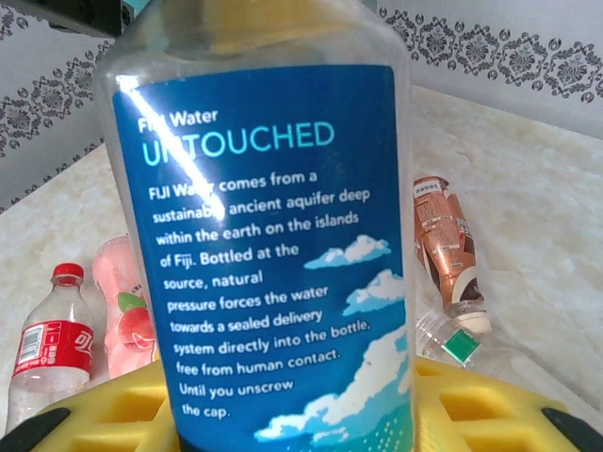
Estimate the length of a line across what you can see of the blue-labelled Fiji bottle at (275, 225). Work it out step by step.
True span ~ 4.3 cm
Edge pixels: (128, 225), (413, 225)
Span in the image = 413 - 128 = 285 px
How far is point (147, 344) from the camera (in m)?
0.322
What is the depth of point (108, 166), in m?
0.581
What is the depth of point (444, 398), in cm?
6.8
